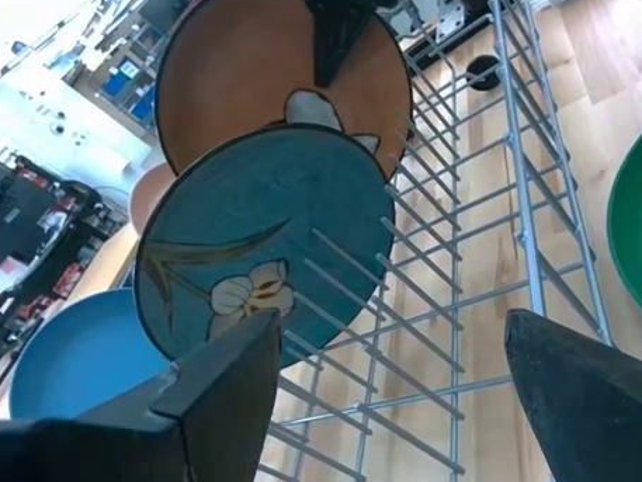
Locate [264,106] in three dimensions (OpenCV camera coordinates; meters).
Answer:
(-0.043, -0.105, 0.361)

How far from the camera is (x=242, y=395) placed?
7.9 cm

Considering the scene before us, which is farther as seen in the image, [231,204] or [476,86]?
[476,86]

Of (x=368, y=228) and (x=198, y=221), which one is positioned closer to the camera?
(x=198, y=221)

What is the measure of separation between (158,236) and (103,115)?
567.1 cm

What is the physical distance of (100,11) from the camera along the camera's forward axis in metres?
4.980

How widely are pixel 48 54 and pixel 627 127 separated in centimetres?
577.0

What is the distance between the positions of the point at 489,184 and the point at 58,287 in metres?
2.949

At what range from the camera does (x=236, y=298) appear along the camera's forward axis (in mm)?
349

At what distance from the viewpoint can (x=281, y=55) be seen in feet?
1.140

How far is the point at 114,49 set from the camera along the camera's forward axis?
16.832 ft

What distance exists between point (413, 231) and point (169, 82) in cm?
27.8

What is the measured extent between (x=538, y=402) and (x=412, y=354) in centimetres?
31.0

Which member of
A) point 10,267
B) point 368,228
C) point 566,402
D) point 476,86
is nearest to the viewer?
point 566,402

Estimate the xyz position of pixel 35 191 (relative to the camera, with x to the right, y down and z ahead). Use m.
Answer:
(-1.693, -0.292, 2.828)

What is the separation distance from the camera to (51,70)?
16.247 feet

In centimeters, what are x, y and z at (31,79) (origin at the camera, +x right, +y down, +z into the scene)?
(-296.9, -166.3, 489.9)

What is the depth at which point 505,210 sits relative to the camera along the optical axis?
40.7cm

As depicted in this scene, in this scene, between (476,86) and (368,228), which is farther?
(476,86)

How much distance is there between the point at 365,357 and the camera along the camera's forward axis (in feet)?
1.396

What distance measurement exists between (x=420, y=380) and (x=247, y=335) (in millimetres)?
308

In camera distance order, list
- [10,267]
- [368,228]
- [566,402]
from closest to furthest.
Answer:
[566,402], [368,228], [10,267]

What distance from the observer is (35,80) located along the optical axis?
4916mm
